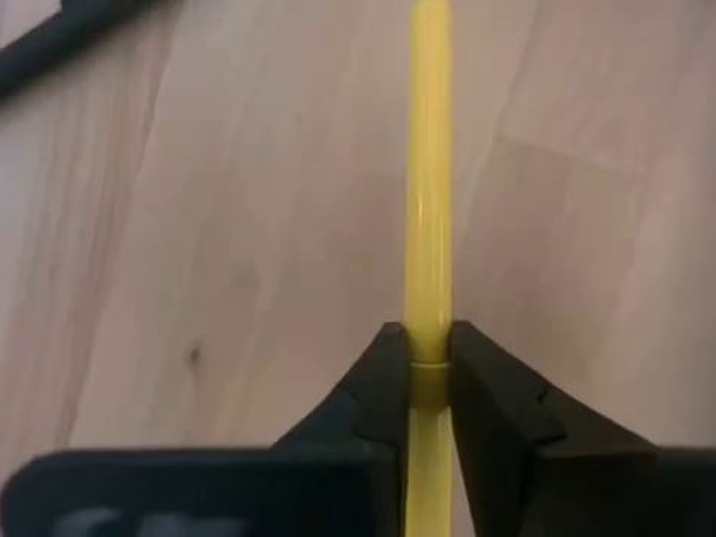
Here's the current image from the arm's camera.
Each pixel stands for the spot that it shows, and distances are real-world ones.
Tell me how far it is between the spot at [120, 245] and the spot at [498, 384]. 11.0 cm
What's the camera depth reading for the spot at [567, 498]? 4.9 cm
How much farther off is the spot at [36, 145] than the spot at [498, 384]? 6.0 cm
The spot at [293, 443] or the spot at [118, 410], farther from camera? the spot at [118, 410]
